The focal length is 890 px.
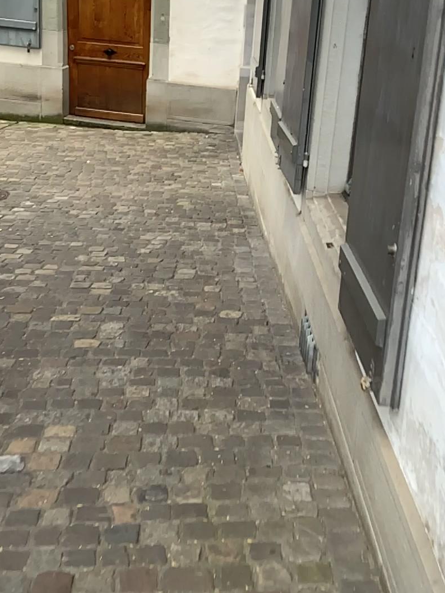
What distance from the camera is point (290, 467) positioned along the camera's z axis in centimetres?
273

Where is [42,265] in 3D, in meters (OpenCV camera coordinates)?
(-0.92, -0.16, 4.59)

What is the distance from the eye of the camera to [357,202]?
2262 mm

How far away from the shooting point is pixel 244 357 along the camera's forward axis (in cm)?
356

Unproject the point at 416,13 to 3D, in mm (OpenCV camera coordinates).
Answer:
(446, -649, 1997)

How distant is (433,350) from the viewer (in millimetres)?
1920

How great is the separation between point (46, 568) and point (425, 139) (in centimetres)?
137

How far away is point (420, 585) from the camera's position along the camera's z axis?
6.38 feet

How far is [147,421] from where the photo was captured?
3023 millimetres

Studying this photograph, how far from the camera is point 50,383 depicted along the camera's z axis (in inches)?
130

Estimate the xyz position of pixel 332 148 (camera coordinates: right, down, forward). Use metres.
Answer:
(0.45, -0.61, 3.64)

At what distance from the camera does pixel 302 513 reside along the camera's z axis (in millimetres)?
2485

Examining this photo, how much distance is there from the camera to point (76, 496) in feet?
8.42
